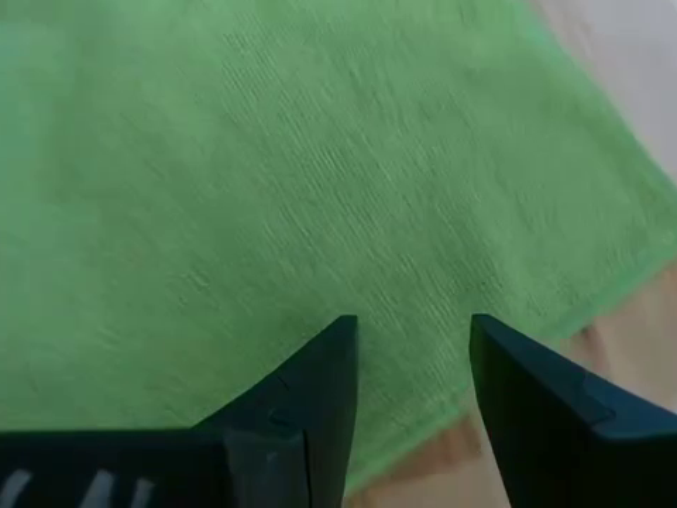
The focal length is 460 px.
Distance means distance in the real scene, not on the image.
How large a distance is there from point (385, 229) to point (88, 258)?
0.248 feet

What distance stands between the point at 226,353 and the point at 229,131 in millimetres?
58

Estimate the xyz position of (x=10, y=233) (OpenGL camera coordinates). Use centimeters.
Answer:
(-8.1, 0.5, -11.8)

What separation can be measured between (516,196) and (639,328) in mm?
48

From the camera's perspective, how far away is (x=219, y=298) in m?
0.12

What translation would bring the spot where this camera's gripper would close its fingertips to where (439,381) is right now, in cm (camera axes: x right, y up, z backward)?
(0.7, -1.3, -0.4)

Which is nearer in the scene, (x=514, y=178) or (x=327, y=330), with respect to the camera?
(x=327, y=330)

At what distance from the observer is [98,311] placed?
0.12 meters

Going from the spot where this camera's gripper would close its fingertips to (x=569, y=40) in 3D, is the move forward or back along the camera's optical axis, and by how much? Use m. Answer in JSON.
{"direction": "forward", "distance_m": 0.025}

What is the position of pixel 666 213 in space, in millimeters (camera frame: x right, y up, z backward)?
(95, 12, -124)

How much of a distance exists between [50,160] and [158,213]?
0.03 m

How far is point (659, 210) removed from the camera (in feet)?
0.41

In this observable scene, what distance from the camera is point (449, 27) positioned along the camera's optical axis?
0.430 feet

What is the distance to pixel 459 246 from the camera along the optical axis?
118mm

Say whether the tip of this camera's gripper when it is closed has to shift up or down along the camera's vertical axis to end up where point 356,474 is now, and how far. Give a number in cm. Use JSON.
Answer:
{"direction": "down", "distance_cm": 3.4}

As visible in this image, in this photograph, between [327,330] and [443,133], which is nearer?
[327,330]

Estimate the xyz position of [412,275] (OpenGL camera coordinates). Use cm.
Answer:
(1.9, -0.6, -11.7)

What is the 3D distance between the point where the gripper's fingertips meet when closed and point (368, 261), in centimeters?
2.2

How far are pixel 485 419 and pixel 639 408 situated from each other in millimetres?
37

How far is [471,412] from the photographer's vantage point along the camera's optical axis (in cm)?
11.2

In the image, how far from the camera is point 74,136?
124 mm

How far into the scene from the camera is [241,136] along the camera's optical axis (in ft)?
0.41

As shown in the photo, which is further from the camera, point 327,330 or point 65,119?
point 65,119

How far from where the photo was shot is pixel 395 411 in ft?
0.36

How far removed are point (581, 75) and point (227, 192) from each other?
0.356 feet
